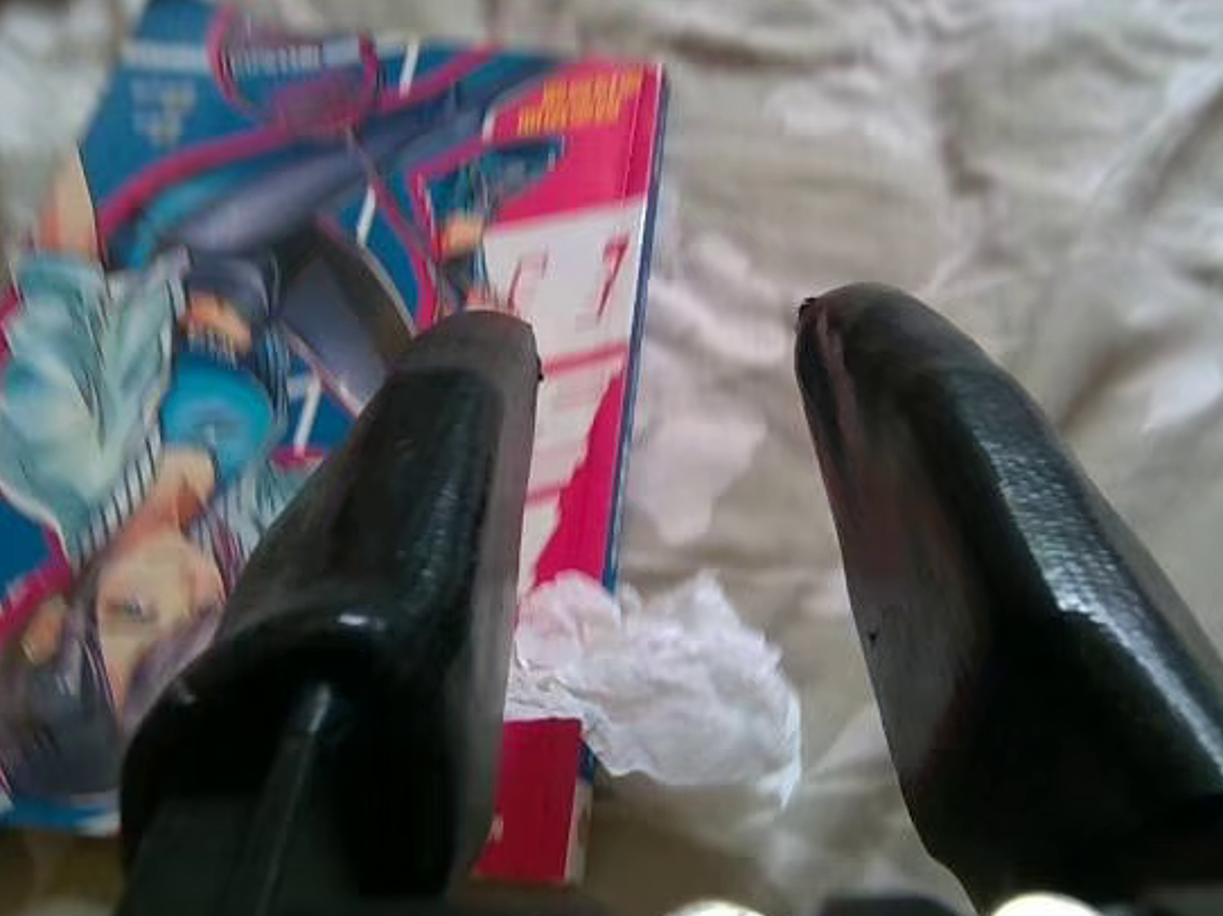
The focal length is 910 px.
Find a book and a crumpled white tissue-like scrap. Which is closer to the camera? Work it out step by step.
Book: pixel (267, 366), depth ≈ 20.9 cm
Crumpled white tissue-like scrap: pixel (660, 684), depth ≈ 17.8 cm
Compare the depths: 17.8 < 20.9
Closer: crumpled white tissue-like scrap
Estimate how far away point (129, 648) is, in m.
0.177
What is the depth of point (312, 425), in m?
0.202
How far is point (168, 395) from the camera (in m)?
0.203
